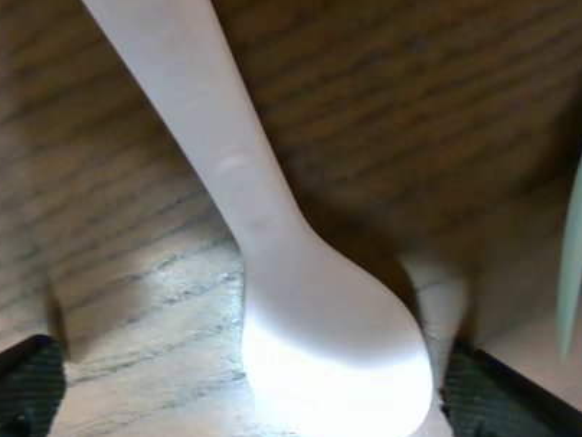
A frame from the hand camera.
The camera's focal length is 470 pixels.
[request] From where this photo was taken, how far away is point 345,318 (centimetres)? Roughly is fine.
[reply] Approximately 9cm.
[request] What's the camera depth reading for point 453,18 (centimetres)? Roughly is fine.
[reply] It's 7cm away.
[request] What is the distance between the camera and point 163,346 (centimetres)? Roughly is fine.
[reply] Point 163,346 sits about 10cm away.
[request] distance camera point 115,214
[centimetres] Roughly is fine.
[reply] That's 8cm.
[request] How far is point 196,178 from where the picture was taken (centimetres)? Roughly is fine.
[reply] About 8cm from the camera.
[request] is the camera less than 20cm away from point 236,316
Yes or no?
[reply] Yes
